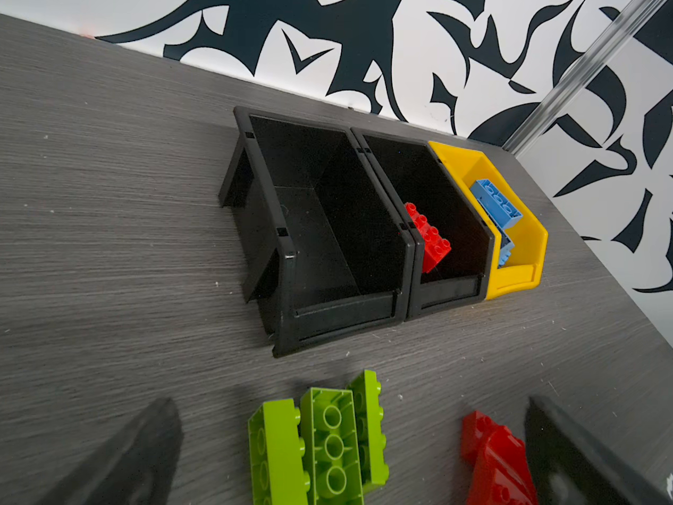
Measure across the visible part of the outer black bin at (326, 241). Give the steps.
Real span ≈ 18.3 cm
Edge pixels: (286, 117), (347, 334)
Span in the image = √((347 − 286)² + (334 − 117)²) = 225 px
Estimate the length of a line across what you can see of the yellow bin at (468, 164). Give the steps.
Real span ≈ 18.4 cm
Edge pixels: (474, 150), (525, 289)
Span in the image = √((525 − 474)² + (289 − 150)²) = 148 px
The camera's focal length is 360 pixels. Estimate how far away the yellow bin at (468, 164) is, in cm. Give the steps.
Distance = focal length × real span ÷ span in the image = 360 × 18.4 ÷ 148 = 44.8 cm
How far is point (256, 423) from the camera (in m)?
0.22
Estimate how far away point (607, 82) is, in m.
0.80
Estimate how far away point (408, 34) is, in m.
0.60
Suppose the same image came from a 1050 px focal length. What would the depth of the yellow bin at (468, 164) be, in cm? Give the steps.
Distance = focal length × real span ÷ span in the image = 1050 × 18.4 ÷ 148 = 130.5 cm
